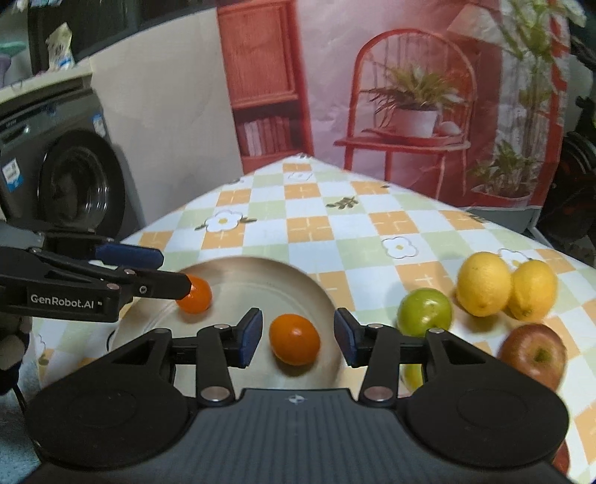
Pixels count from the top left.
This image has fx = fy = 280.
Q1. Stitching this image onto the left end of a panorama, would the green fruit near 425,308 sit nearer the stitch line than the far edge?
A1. yes

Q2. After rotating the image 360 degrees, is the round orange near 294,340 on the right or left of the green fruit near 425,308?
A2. left

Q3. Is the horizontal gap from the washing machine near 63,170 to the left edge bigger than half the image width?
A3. no

